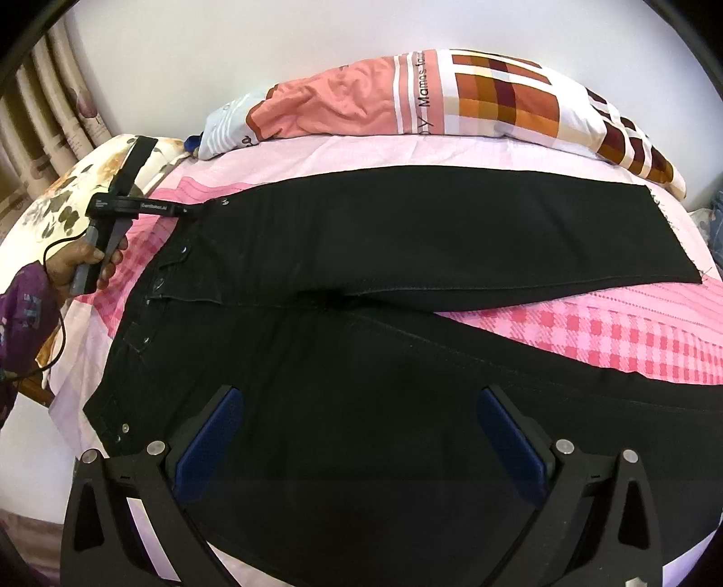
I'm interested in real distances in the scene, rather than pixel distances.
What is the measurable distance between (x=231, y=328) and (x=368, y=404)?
0.390 ft

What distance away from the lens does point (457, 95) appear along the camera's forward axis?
0.974 ft

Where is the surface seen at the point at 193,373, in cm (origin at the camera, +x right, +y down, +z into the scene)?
(-12.9, 5.3, 18.2)

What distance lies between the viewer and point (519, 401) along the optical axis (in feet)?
0.48

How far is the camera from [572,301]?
0.19 m

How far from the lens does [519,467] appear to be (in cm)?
6.7

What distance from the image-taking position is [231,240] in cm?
25.7

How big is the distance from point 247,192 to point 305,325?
0.763ft

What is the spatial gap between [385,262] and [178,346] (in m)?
0.19

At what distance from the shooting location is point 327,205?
27.3 centimetres

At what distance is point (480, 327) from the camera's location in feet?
0.63

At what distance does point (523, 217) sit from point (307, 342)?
0.779 feet

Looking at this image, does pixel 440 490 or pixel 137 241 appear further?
pixel 137 241

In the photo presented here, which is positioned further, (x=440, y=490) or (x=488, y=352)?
(x=488, y=352)

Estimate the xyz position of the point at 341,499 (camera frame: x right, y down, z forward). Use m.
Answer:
(-0.011, 0.112, 0.132)

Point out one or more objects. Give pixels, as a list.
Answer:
- floral pillow [54,203]

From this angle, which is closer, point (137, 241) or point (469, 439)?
point (469, 439)

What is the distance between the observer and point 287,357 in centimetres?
18.2
